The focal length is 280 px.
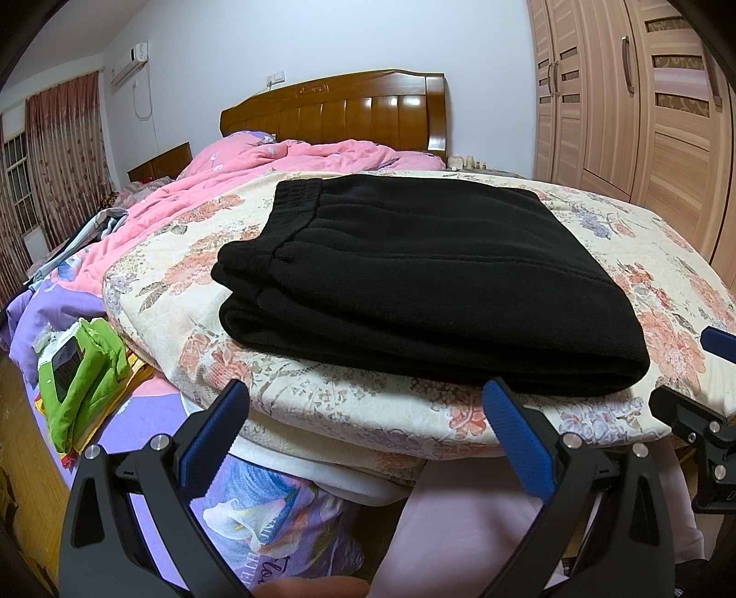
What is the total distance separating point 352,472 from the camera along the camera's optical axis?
222 mm

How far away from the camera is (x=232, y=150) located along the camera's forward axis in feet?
4.508

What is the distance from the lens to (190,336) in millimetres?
218

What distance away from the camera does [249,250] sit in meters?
0.166

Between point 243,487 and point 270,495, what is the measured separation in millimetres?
25

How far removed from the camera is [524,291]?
0.436 feet

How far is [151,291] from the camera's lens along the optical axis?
0.269 metres

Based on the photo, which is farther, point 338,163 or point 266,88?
point 266,88

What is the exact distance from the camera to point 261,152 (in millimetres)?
1287

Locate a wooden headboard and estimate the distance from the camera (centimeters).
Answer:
(350, 110), 154.2 centimeters

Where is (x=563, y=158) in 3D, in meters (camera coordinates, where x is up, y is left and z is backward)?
(0.715, -0.977, -1.026)

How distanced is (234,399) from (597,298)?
0.190 metres

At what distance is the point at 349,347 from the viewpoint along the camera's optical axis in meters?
0.174

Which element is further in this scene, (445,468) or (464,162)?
(464,162)

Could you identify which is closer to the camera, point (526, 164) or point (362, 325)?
point (362, 325)

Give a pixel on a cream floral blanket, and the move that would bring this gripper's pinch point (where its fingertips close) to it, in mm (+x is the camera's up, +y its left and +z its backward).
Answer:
(358,404), offset (-26, 4, -33)

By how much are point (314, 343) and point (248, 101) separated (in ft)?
7.822

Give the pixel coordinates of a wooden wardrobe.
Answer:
(635, 105)

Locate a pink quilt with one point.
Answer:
(258,170)

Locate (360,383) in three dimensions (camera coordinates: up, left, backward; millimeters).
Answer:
(-50, 3, -173)

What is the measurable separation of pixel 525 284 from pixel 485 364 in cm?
4.8
